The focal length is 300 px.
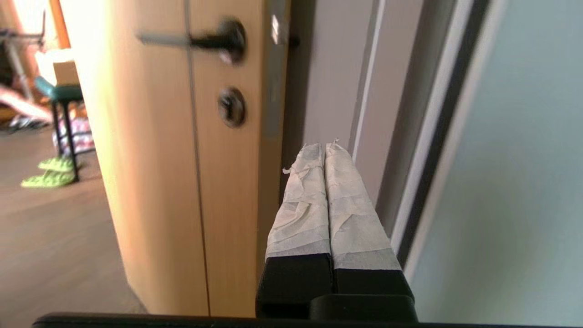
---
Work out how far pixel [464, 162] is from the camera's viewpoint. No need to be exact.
341 millimeters.

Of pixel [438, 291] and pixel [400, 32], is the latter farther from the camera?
Nope.

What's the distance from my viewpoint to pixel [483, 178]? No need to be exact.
330 millimeters.

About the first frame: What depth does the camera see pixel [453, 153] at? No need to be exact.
348 millimeters.

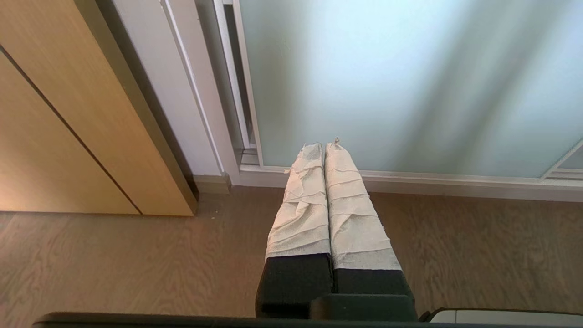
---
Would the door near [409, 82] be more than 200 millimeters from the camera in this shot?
Yep.

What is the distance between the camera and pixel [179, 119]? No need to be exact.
652 millimeters.

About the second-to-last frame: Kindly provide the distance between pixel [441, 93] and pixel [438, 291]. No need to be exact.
269 millimeters.

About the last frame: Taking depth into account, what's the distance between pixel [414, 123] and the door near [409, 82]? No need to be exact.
125 millimeters.

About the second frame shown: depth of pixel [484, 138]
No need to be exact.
720 millimeters.

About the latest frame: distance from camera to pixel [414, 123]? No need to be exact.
699 millimeters.

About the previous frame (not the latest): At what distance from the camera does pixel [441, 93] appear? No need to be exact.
333 millimeters.

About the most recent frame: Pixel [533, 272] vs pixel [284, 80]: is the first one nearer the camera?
Nope.

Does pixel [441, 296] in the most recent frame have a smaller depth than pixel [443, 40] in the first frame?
Nope.

